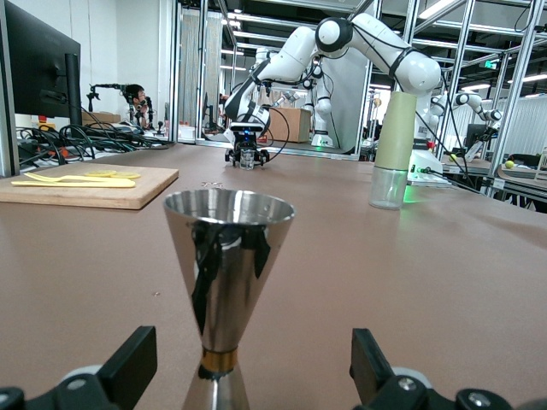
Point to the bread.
Bread not visible.

Find a metal jigger. Give the pixel, then the depth in millimetres.
(226,283), 108 mm

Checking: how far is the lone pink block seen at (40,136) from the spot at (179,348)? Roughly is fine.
Not in this picture.

